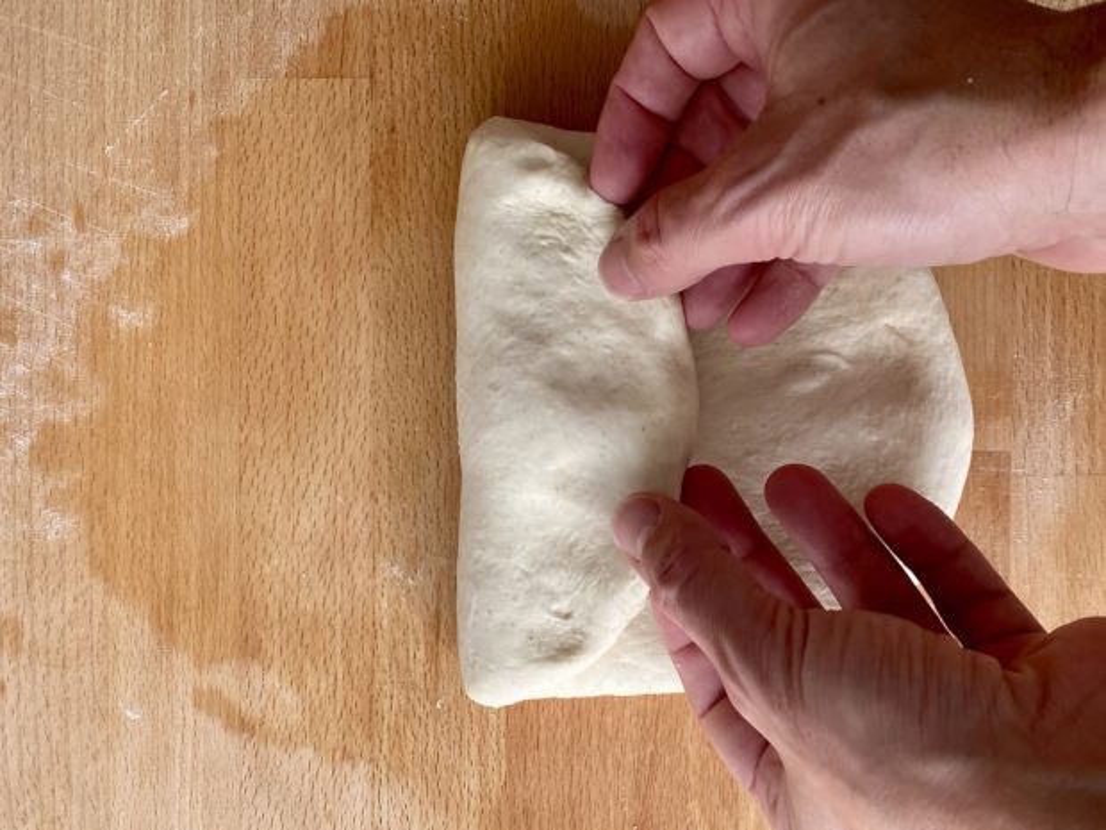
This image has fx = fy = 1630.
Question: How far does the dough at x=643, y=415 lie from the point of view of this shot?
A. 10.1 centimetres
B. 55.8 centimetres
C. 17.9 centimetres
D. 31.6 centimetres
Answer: B

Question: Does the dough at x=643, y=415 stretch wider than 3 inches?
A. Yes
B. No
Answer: A

